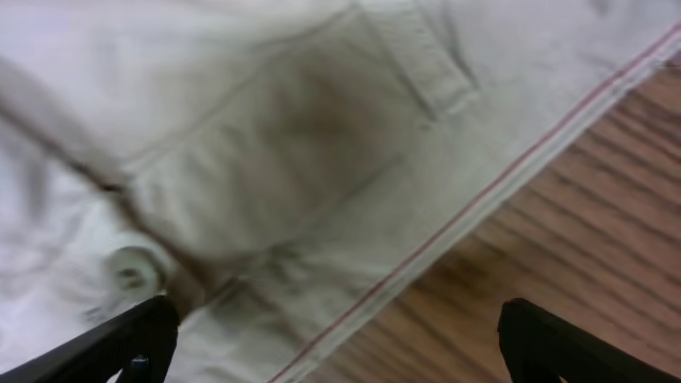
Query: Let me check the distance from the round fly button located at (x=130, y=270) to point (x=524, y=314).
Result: 4.9 inches
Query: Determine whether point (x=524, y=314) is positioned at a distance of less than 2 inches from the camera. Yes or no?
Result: No
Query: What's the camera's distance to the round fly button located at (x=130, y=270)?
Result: 4.7 inches
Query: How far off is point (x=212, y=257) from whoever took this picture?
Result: 4.7 inches
